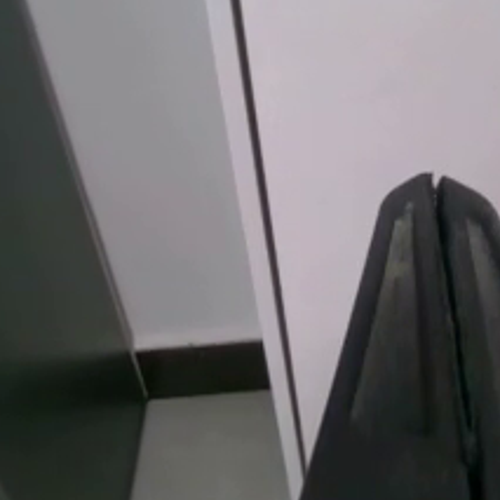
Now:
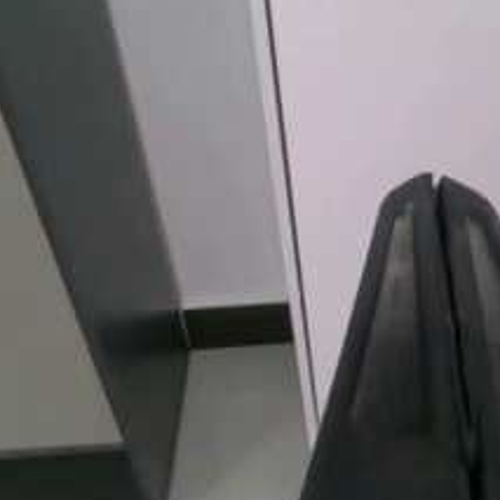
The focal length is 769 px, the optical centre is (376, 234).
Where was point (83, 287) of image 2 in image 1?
out of view
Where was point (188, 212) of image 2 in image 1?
[136, 221]
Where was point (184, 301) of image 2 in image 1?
[136, 341]
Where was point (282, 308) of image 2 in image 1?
[256, 348]
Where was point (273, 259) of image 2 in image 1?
[243, 284]
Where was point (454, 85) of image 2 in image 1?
out of view
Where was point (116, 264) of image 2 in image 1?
[16, 304]
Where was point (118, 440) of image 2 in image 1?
out of view
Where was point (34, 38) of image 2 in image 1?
out of view
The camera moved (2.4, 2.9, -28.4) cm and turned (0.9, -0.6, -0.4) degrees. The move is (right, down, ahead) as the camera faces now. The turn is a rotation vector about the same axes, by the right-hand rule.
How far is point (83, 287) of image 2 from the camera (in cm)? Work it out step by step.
Match in image 1: out of view, so can't triangulate
Depth by eye ≈ 78.5 cm
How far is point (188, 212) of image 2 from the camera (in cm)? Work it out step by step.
Match in image 1: (136, 221)
Lens distortion: small
With the camera's turn undone = (136, 221) rotated by (-0.9, 0.6, 0.4) degrees = (145, 231)
Shift in x = 145 - 188 = -43 px
Pixels from centre = 145 - 376 = -231 px
Depth = (focal length * move right - pixels from centre * move ahead) / shift = (769 * 2.4 - (-231) * (-28.4)) / (-43) = (1845.6 - 6560.4) / (-43) = -4714.8 / (-43) = 109.6 cm
